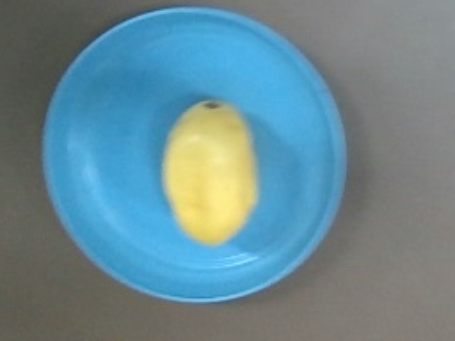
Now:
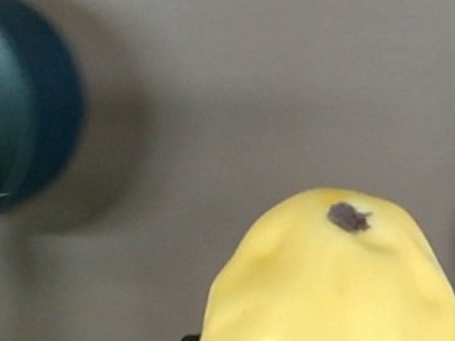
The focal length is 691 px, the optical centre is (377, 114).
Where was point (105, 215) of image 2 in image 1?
out of view
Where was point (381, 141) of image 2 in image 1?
out of view
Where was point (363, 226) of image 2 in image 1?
moved
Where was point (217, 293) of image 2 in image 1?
moved
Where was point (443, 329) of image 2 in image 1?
moved
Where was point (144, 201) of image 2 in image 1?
out of view
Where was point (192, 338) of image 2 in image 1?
on the gripper
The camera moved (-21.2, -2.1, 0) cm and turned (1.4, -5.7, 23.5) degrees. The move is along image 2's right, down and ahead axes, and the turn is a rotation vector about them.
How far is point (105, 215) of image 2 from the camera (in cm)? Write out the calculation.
Match in image 1: out of view, so can't triangulate
Depth by eye ≈ 49.9 cm
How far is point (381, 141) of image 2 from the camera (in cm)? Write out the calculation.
Match in image 1: out of view, so can't triangulate
Depth by eye ≈ 47.8 cm
